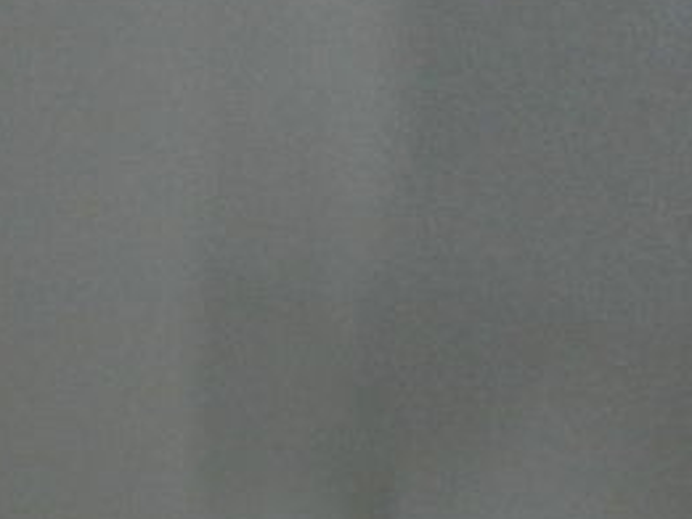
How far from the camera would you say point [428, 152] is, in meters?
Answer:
approx. 0.217 m
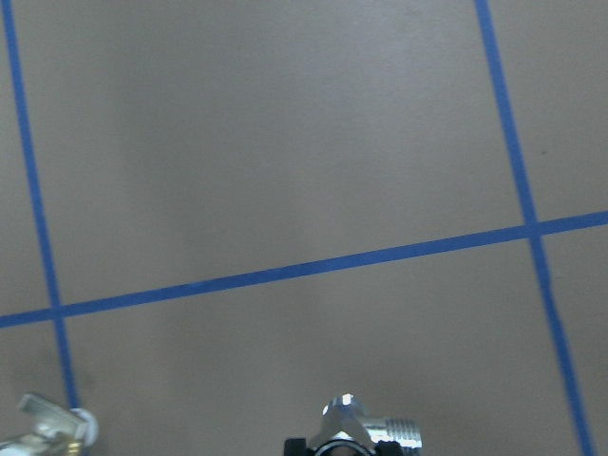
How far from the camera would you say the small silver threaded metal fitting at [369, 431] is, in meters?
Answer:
approx. 0.171 m
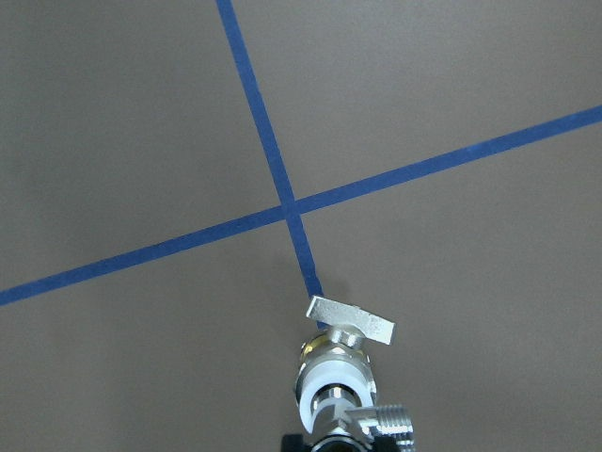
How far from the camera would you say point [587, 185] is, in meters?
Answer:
approx. 0.281 m
